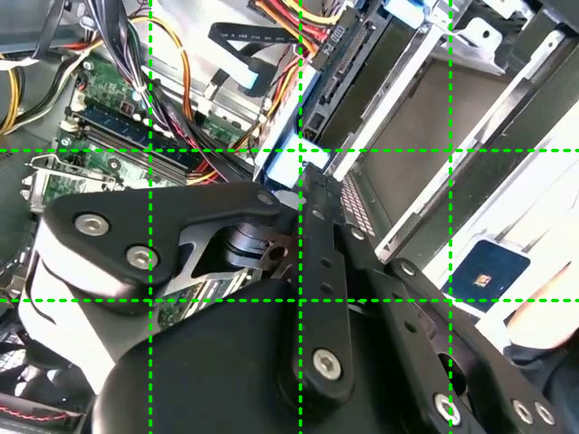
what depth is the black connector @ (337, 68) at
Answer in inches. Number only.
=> 6.4
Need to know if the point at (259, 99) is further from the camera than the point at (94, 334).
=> yes
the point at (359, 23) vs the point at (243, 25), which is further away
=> point at (243, 25)
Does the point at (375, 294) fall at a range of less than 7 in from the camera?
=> yes
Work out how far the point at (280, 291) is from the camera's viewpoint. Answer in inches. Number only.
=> 3.4
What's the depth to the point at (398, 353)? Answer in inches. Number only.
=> 2.9
